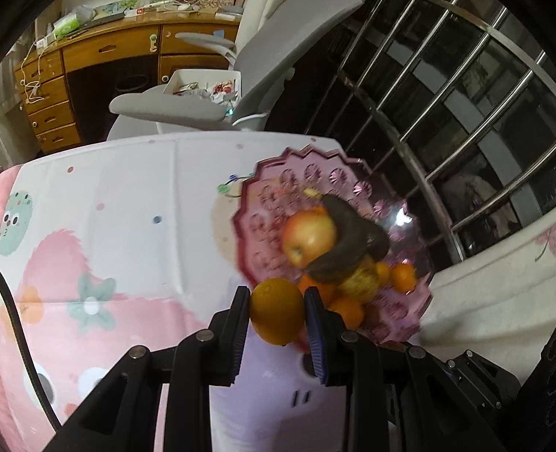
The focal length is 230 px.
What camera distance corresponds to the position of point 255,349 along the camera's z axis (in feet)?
0.717

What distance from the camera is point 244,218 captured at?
0.214 metres

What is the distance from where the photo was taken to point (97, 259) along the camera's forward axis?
0.204 meters

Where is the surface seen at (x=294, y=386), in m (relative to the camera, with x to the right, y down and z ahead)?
(0.020, 0.180, 0.208)

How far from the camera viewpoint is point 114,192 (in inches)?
9.80

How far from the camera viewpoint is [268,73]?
1.236ft

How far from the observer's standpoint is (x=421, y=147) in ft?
1.332

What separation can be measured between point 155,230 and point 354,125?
22.90 inches

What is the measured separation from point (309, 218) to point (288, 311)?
0.141 metres

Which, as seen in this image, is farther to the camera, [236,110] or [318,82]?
[318,82]

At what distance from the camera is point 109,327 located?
17.6 centimetres

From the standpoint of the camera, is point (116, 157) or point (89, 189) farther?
point (116, 157)

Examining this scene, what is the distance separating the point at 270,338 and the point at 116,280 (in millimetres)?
201

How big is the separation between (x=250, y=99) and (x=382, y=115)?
32.6cm

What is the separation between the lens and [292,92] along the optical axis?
76.8cm

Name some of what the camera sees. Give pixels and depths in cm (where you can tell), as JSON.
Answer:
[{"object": "pink scalloped fruit bowl", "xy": [263, 193], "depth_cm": 25.5}, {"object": "grey office chair", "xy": [260, 61], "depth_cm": 44.8}, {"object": "metal railing", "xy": [458, 108]}, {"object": "cartoon-print tablecloth", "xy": [109, 215], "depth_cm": 23.3}, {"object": "apple", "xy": [309, 238], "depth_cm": 22.8}]

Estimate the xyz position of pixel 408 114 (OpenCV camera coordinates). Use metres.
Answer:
(0.302, -0.260, 0.414)

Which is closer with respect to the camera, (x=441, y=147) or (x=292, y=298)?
(x=292, y=298)
